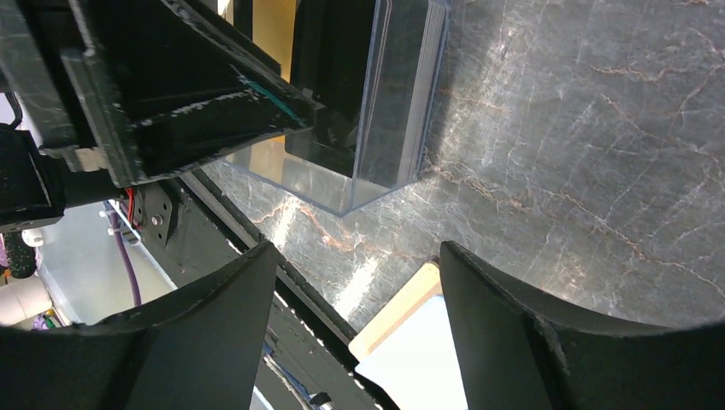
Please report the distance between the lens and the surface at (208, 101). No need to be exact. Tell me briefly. 144 millimetres, roughly.
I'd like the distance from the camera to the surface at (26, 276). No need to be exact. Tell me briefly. I'd say 746 millimetres.
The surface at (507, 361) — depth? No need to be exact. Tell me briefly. It's 82 millimetres away.
